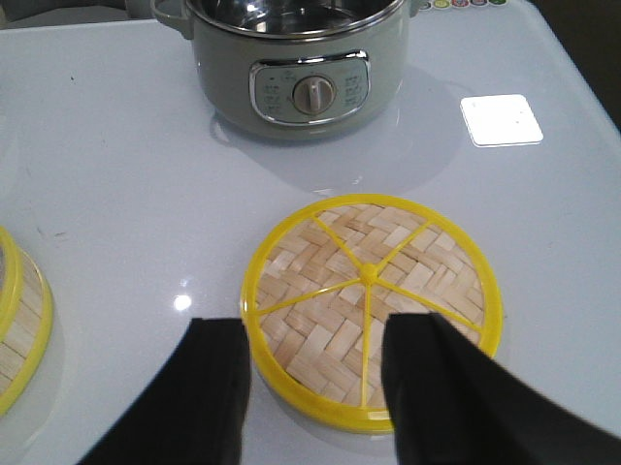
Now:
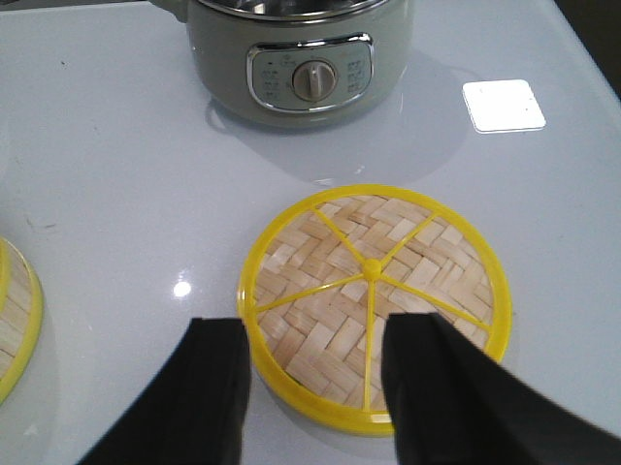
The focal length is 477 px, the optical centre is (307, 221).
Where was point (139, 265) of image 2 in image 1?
[145, 271]
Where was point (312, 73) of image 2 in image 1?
[312, 87]
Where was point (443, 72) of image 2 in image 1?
[438, 87]
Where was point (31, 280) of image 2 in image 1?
[42, 285]
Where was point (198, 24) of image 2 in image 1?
[203, 42]
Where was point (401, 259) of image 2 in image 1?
[396, 264]
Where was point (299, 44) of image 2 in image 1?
[299, 60]
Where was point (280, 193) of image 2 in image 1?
[281, 202]
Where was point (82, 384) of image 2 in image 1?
[91, 384]
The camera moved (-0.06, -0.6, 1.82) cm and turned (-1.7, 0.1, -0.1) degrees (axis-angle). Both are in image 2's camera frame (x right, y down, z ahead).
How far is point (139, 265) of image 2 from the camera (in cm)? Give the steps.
Same point in image 1: (145, 271)
Lens distortion: small
Corrected for the turn = (145, 271) rotated by (1.7, -0.1, 0.1) degrees = (144, 256)
Disparity in y = 256 − 265 = -9 px, too small to triangulate
Estimated depth ≈ 43.8 cm
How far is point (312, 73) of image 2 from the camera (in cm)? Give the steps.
Same point in image 1: (312, 87)
Lens distortion: small
Corrected for the turn = (312, 87) rotated by (1.7, -0.1, 0.1) degrees = (311, 72)
Disparity in x = 311 − 312 = -1 px, too small to triangulate
Estimated depth ≈ 44.0 cm
